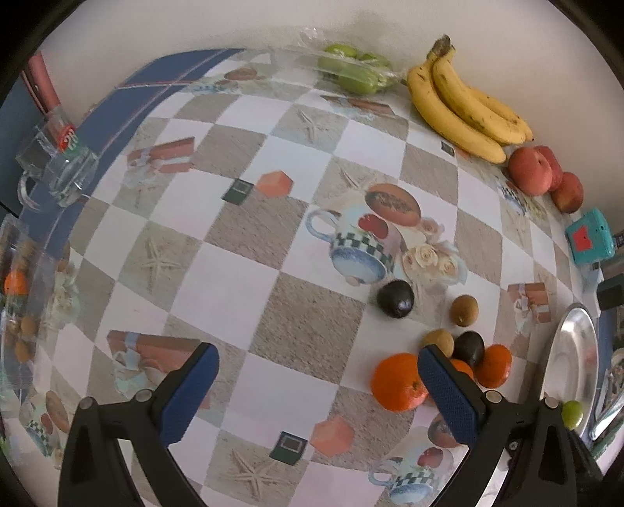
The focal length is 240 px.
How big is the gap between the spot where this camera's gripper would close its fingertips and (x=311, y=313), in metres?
0.034

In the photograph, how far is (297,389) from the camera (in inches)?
5.80

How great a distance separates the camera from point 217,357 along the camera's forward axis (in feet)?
0.331

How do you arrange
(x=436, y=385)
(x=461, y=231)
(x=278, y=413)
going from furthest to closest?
(x=461, y=231) > (x=278, y=413) > (x=436, y=385)

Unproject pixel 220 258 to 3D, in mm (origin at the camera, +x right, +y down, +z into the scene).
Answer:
(-71, -12, 168)

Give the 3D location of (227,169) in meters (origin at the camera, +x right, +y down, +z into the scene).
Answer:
(-0.080, -0.095, 0.190)

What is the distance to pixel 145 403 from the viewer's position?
5.7 centimetres

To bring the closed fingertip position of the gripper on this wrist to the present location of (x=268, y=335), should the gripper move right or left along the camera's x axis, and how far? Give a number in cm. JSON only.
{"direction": "left", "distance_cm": 3.2}

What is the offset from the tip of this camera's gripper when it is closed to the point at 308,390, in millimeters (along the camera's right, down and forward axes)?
(-5, 43, 17)

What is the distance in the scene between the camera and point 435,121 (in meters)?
0.222

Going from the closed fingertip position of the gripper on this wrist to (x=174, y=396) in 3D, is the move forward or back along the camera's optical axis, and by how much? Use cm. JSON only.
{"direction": "back", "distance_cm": 6.6}

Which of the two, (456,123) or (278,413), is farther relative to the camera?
(456,123)

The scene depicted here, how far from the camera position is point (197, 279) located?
0.530 ft

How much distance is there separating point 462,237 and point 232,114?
269 millimetres

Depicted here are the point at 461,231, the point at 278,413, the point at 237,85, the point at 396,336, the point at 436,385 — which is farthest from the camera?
the point at 237,85

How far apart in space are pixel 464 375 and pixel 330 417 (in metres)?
0.101

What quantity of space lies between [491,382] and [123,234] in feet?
1.111

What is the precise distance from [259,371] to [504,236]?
10.78 inches

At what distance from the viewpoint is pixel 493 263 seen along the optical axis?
0.626 ft

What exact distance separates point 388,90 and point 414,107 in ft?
0.155

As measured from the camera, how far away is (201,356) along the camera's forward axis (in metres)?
0.088

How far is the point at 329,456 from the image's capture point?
133 mm

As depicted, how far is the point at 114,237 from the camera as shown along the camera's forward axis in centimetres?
16.2

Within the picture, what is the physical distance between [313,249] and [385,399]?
11.6 centimetres

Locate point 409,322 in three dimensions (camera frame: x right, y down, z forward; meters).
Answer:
(0.070, 0.036, 0.169)

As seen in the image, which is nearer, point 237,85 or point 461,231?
point 461,231
